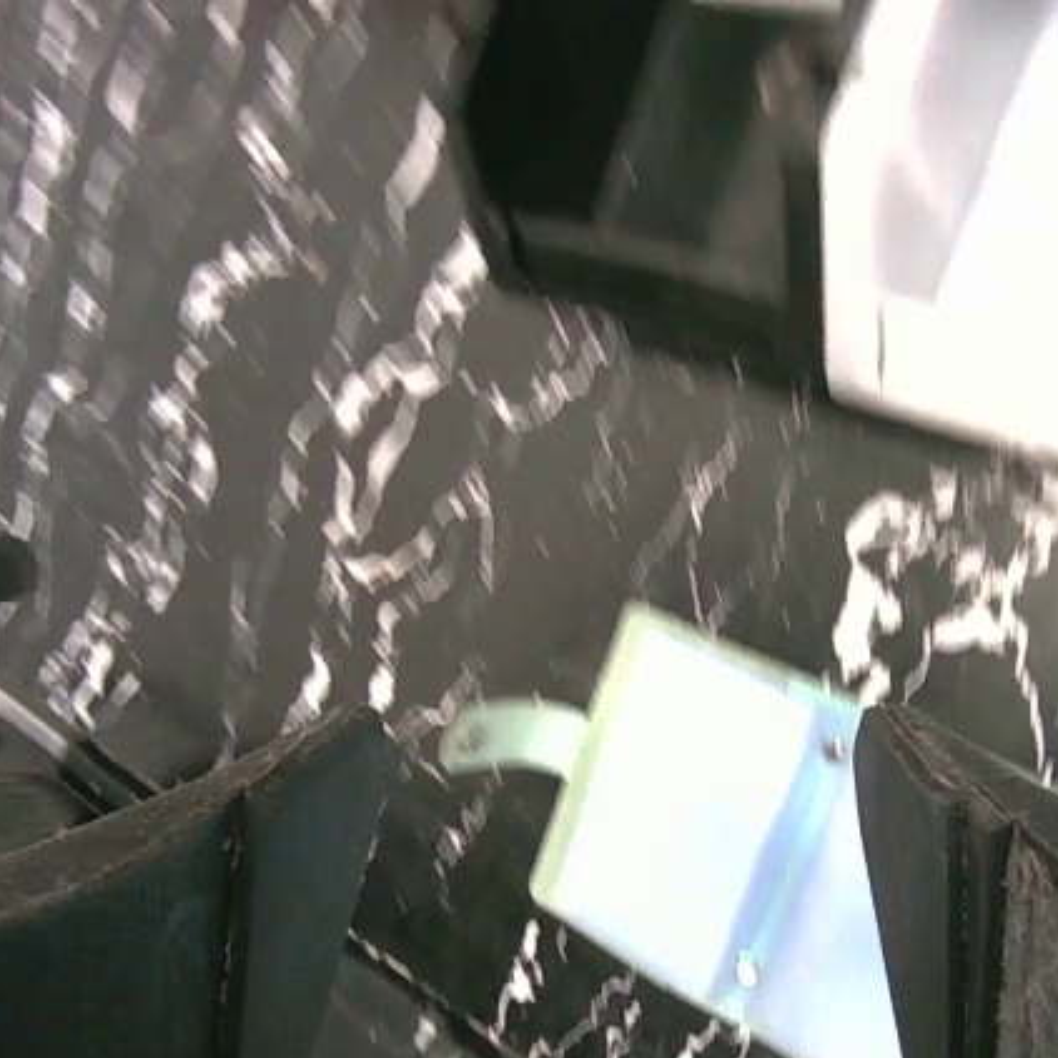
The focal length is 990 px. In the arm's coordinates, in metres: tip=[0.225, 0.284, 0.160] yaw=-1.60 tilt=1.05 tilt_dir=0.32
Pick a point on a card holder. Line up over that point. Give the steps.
Card holder: at (720, 841)
Where the gripper would land: (896, 705)
Gap right in the picture ≈ -0.052 m
Gap up in the picture ≈ -0.041 m
Picture right, in the arm's axes = (cos(yaw), sin(yaw)) = (cos(-1.60), sin(-1.60)) = (-0.029, -1.000)
Picture up, in the arm's axes = (-sin(yaw), cos(yaw)) = (1.000, -0.029)
Move = gap right * picture right + gap up * picture up = -0.052 * (-0.029, -1.000) + (-0.041) * (1.000, -0.029) = (-0.039, 0.053) m
Target = tip + move = (0.225, 0.284) + (-0.039, 0.053) = (0.186, 0.337) m
Length of the move = sqrt((-0.039)^2 + 0.053^2) = 0.066 m
Lined up before the move (within 0.02 m)? 0.066 >= 0.02, so no
